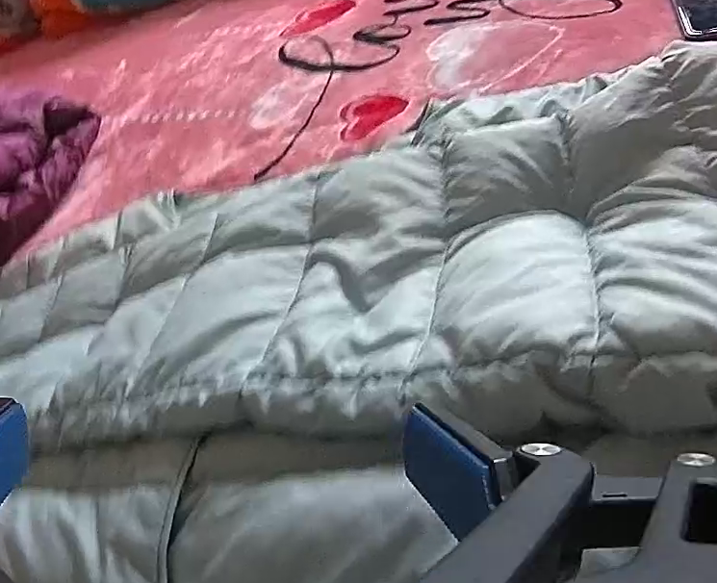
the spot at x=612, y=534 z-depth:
0.092 metres
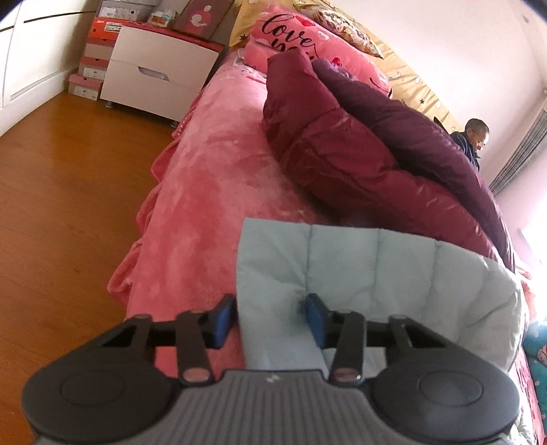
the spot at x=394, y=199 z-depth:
0.182 metres
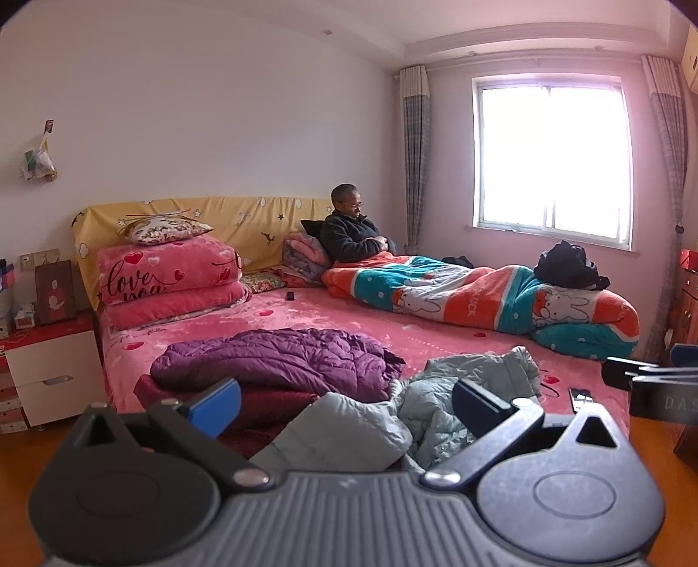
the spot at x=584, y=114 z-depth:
1.689 metres
